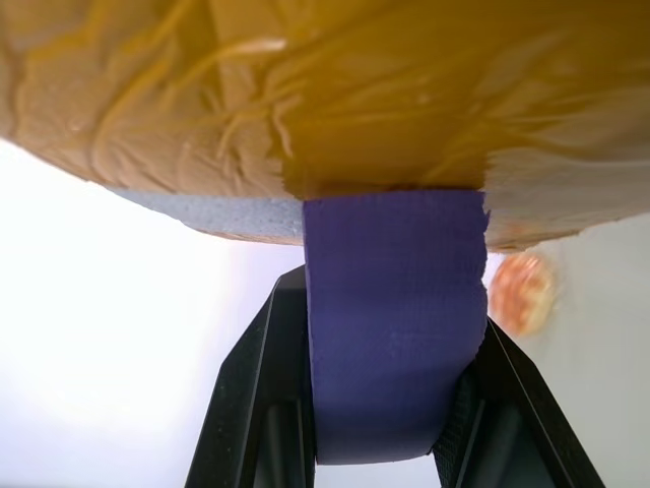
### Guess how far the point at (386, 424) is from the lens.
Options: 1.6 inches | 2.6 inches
2.6 inches

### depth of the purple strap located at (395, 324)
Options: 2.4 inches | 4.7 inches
2.4 inches

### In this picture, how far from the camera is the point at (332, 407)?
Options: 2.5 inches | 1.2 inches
2.5 inches

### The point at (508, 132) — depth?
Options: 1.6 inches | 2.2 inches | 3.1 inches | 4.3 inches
2.2 inches

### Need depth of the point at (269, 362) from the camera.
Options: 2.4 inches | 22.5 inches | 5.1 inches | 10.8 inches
2.4 inches

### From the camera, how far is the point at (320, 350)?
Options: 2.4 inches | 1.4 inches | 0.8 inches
2.4 inches

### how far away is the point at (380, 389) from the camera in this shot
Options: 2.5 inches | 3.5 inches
2.5 inches

